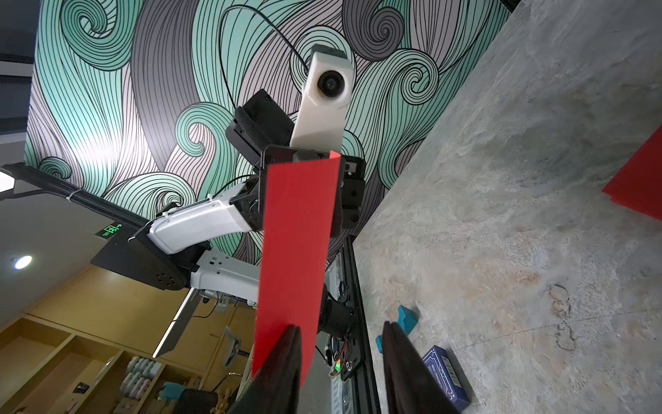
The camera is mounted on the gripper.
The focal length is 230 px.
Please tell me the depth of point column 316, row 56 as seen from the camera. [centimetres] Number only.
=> 19.3
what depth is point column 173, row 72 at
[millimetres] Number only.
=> 597
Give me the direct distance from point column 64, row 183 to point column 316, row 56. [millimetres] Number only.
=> 947
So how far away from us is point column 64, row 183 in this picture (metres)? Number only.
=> 0.695
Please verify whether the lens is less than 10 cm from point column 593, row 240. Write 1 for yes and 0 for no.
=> 0
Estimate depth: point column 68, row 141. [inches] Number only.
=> 25.6
